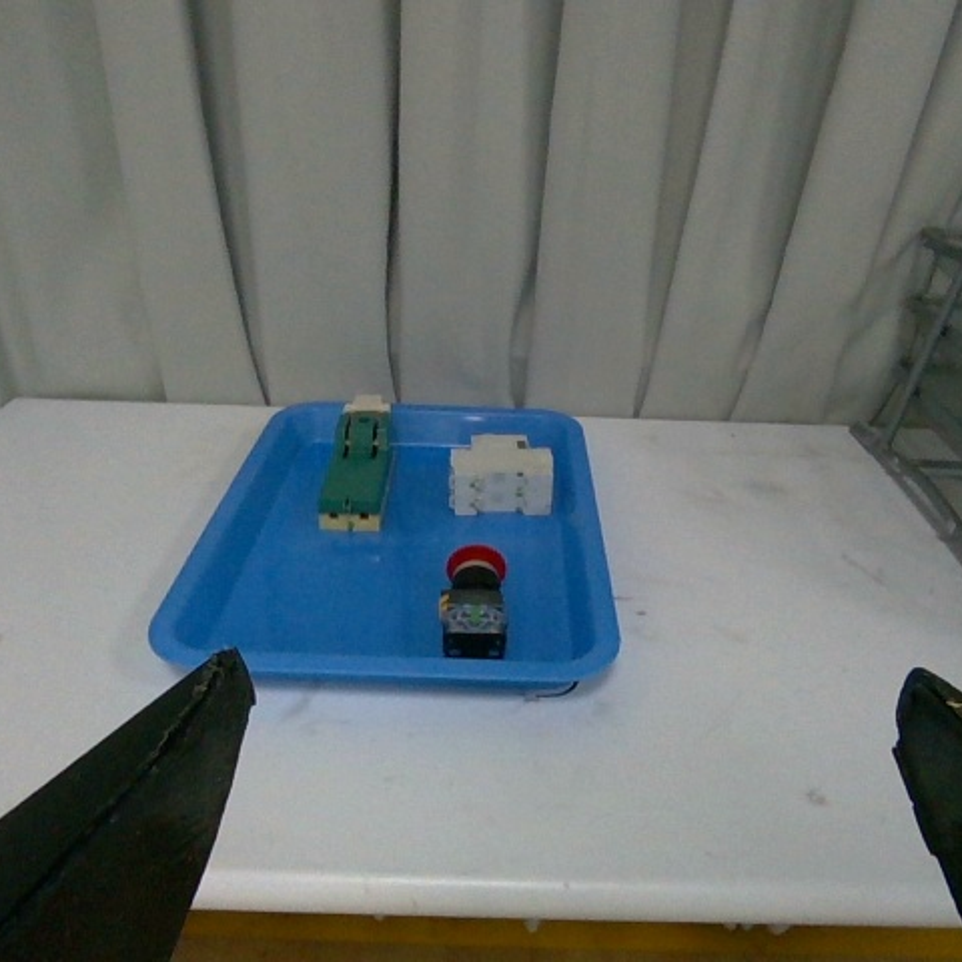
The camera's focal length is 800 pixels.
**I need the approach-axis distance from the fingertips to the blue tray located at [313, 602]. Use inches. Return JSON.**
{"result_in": 13.0}

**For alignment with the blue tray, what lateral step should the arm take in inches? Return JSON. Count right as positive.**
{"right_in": -4.7}

